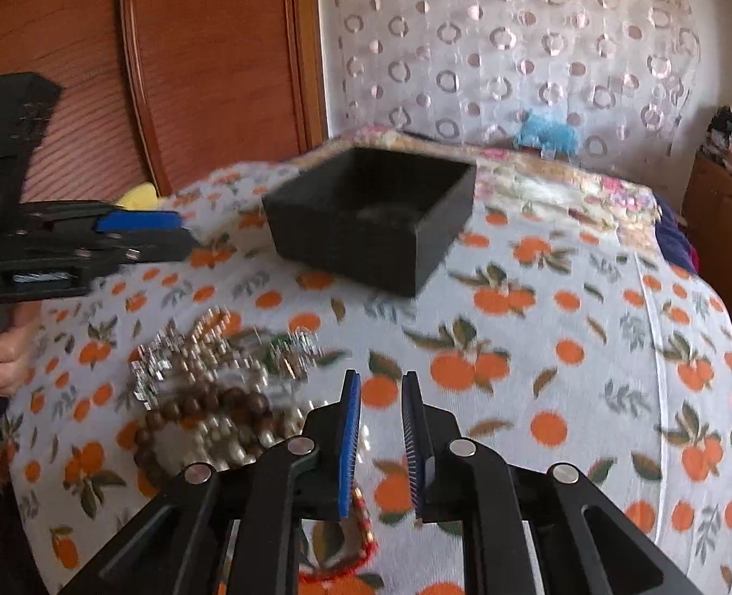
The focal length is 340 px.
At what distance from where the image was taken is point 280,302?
0.234 meters

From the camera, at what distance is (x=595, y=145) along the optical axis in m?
1.471

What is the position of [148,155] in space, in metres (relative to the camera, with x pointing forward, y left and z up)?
(0.756, 0.632, 0.408)

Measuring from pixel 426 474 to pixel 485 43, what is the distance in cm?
214.0

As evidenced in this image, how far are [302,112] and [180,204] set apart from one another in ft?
3.633

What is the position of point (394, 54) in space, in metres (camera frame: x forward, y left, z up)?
(1.717, -0.161, 1.548)

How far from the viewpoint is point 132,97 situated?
0.628 metres

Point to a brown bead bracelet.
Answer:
[203, 417]

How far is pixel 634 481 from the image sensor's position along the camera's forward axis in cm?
11.0

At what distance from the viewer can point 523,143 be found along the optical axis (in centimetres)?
162.6

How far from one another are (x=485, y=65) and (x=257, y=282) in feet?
6.601

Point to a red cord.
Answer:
[350,559]

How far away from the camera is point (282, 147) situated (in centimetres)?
125.8

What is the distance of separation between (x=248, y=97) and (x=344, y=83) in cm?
127.8

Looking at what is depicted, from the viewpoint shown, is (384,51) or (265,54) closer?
(265,54)

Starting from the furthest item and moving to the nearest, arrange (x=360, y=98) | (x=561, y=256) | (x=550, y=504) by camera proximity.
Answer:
(x=360, y=98)
(x=561, y=256)
(x=550, y=504)

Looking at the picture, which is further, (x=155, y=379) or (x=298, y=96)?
(x=298, y=96)

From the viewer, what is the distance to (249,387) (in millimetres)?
182

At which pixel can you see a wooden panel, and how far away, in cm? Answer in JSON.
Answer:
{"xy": [198, 53], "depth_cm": 74.4}

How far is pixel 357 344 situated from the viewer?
0.201 meters
